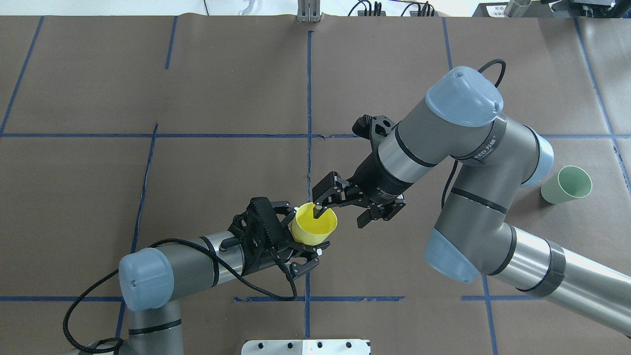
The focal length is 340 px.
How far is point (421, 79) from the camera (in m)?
0.966
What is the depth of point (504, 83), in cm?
96.1
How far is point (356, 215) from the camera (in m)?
0.824
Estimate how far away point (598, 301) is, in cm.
43.6
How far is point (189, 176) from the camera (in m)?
0.855
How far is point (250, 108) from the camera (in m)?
0.928
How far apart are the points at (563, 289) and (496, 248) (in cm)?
9.9
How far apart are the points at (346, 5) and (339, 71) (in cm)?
37.0
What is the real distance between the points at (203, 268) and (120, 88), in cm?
71.2
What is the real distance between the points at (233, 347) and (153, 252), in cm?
37.6
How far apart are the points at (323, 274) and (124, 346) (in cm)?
40.2
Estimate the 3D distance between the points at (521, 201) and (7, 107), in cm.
134.5
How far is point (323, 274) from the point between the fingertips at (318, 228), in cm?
17.6
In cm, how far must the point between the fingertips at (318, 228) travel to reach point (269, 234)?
18.6
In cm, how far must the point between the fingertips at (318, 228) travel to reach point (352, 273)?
19.3
